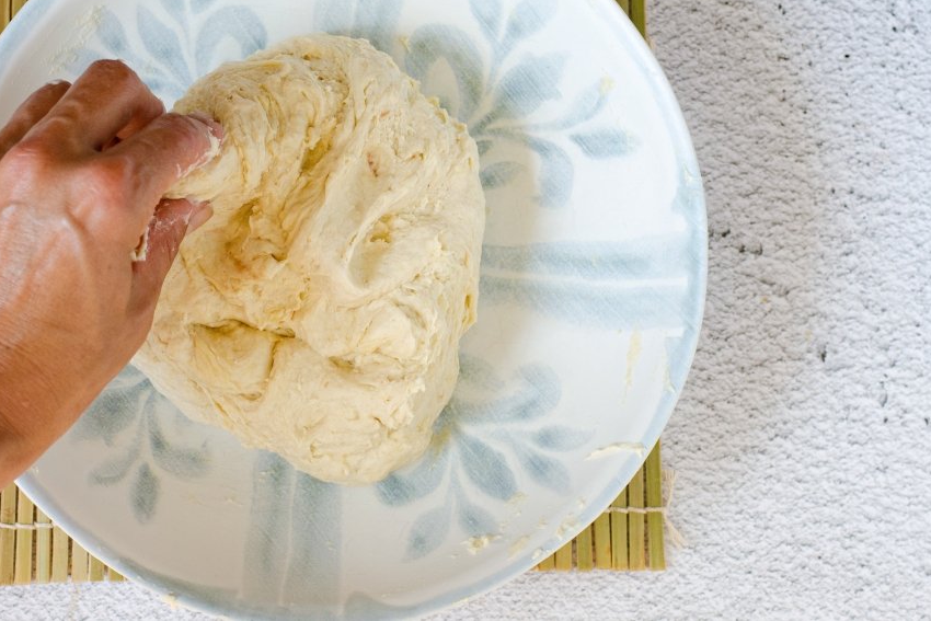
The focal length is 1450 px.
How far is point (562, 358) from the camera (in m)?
0.475
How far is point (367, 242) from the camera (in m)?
0.453
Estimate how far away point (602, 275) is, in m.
0.472
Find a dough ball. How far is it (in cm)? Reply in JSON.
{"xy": [323, 260], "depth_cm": 43.7}
